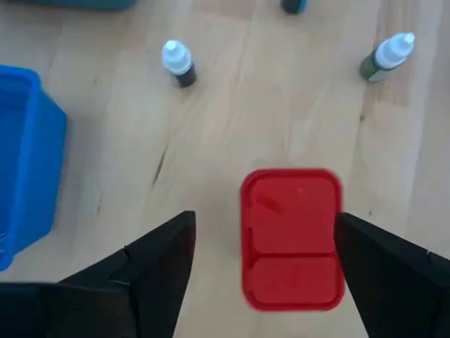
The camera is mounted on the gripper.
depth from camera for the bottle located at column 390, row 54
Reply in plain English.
Relative to the camera, the bottle located at column 390, row 54 sits at a depth of 18.9 cm.
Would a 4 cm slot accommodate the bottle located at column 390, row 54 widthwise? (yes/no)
Yes.
